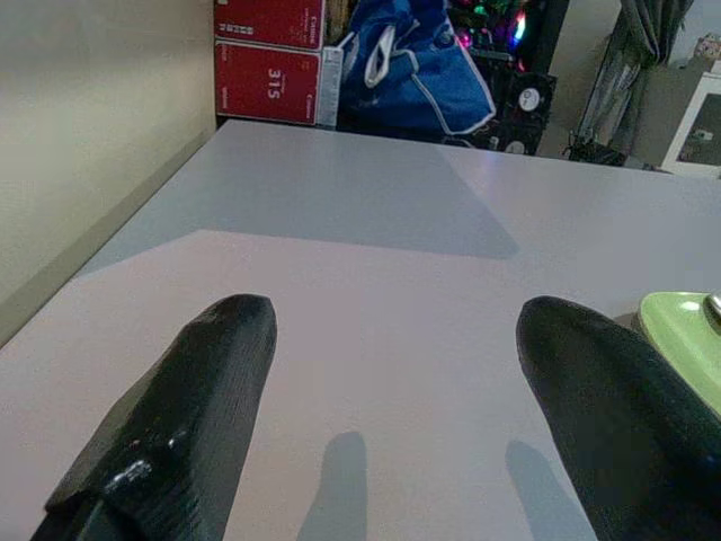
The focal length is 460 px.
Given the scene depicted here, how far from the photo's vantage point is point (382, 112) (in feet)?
2.585

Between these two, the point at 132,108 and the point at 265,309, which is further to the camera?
the point at 132,108

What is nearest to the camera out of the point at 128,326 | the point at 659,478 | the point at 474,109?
the point at 659,478

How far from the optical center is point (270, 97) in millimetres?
708

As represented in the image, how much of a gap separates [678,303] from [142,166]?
1.530 feet

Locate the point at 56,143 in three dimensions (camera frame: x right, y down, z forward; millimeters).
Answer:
(-204, -85, 303)

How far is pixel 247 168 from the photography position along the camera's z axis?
476 millimetres

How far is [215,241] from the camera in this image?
1.059ft

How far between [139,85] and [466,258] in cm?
33.8

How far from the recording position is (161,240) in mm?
313

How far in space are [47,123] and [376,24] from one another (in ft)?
1.940

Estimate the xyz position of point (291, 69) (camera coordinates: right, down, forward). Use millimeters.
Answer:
(-111, -306, 693)

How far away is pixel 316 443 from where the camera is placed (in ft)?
0.597

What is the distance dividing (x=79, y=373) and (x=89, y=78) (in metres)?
0.246

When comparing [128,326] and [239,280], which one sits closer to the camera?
[128,326]

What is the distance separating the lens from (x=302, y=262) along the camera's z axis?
0.313 meters

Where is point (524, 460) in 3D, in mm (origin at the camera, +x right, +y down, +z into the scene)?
(65, 77, 187)

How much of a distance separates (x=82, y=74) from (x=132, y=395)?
1.154 ft

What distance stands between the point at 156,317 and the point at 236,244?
0.097 meters

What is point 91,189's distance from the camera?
0.354 metres

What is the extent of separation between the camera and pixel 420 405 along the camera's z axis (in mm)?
208

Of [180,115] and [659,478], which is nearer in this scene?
[659,478]

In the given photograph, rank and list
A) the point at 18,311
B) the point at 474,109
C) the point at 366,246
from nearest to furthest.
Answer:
the point at 18,311
the point at 366,246
the point at 474,109
